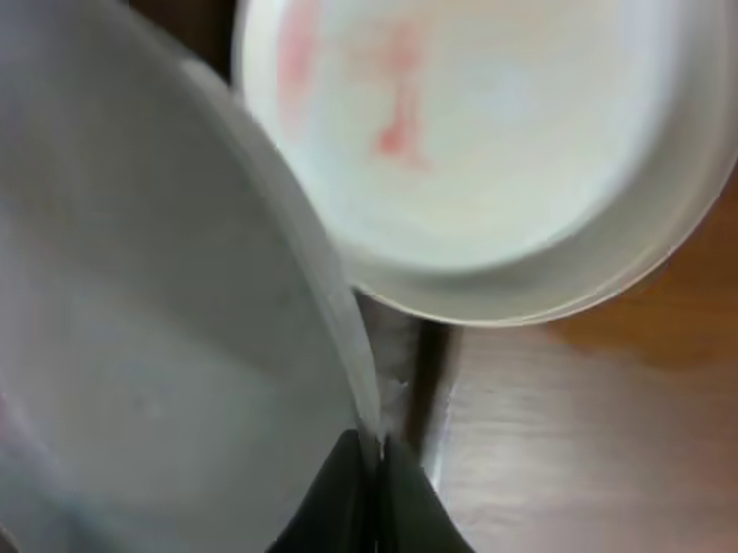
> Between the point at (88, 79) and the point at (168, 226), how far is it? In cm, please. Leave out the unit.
3.2
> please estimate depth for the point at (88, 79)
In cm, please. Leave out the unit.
9.6
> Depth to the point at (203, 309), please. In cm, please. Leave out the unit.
10.2
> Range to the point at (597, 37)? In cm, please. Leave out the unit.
22.7
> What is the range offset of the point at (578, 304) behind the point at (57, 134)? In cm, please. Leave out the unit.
14.5
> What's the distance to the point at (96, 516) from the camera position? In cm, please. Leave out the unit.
12.2
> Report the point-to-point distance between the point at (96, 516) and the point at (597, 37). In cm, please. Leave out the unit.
26.3
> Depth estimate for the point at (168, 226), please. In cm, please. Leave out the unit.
10.0
